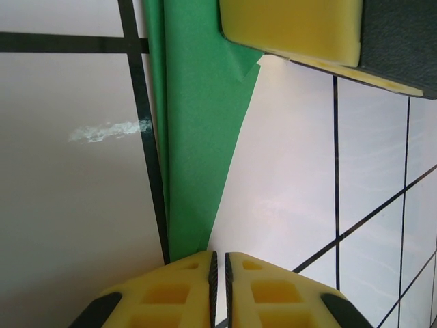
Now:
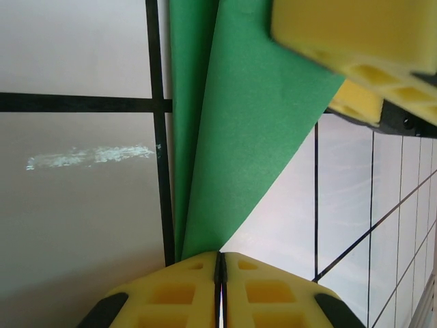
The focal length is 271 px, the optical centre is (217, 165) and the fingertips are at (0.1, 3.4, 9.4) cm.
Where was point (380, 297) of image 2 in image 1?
[416, 261]
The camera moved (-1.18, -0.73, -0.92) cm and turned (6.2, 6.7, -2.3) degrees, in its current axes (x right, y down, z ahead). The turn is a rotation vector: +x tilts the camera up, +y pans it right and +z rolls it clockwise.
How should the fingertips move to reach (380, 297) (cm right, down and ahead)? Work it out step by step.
Match in image 1: (416, 261)
Lens distortion: small
Corrected for the turn = (416, 261) rotated by (-6.2, -6.7, 2.3) degrees = (374, 294)
Shift in x = 374 - 380 = -6 px, too small to triangulate
Depth by eye: about 26.8 cm
Right of the camera: about 16.4 cm
Down from the camera: about 13.2 cm
From the fingertips = (right, down, depth) - fingertips = (16.4, 13.2, 26.8) - (0.1, 3.4, 9.4) = (16.3, 9.8, 17.4) cm
Would closing now pinch that exact spot? no
